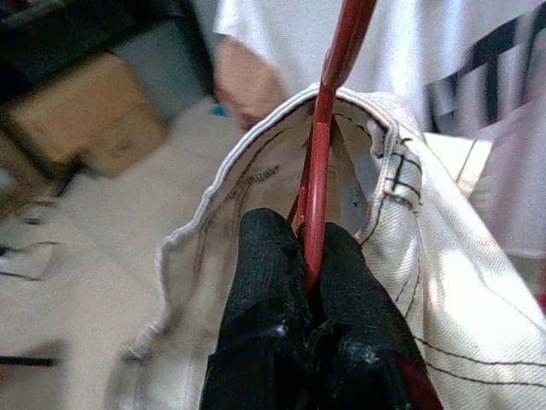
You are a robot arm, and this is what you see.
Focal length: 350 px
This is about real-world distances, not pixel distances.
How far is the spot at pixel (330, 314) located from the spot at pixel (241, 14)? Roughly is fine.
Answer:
I get 42 cm.
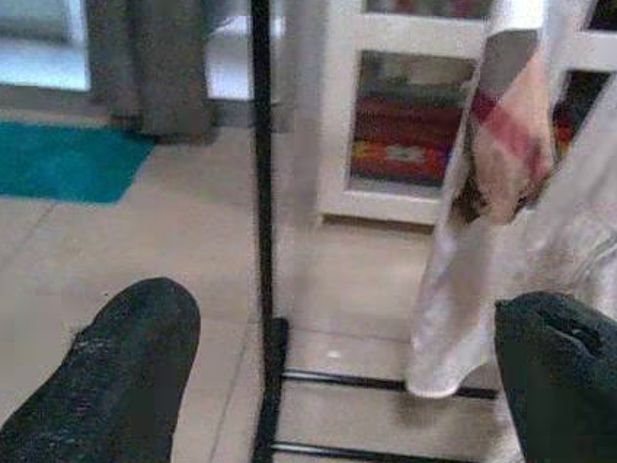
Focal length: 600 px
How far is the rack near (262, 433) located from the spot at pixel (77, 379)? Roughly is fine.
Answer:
I get 83 cm.
